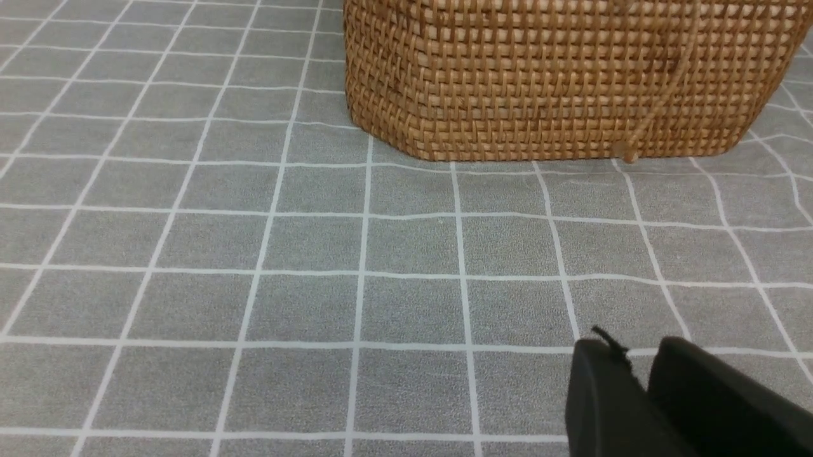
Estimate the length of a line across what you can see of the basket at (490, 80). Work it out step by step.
Actual span ≈ 23.0 cm
Opposite edges: (345, 80), (780, 80)
Apparent span = 780 - 345 = 435 px
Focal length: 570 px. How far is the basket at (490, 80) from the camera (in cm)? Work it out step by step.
Distance from the camera = focal length * actual span / apparent span = 570 * 23.0 / 435 = 30.1 cm
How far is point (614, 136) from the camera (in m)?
0.310
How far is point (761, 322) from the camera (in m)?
0.248
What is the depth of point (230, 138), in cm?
31.9
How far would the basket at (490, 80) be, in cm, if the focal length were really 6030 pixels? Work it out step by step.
Distance from the camera = focal length * actual span / apparent span = 6030 * 23.0 / 435 = 318.8 cm
